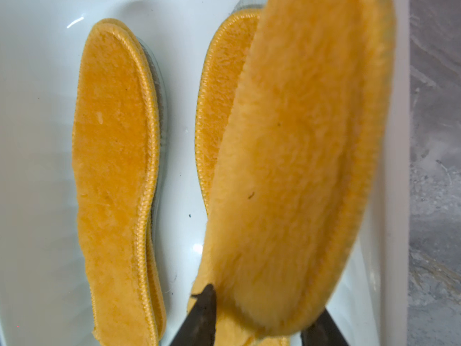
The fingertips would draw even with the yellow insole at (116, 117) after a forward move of 9.2 cm.
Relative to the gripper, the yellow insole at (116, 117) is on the left.
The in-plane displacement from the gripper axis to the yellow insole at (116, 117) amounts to 9.8 cm to the left and 4.4 cm up.
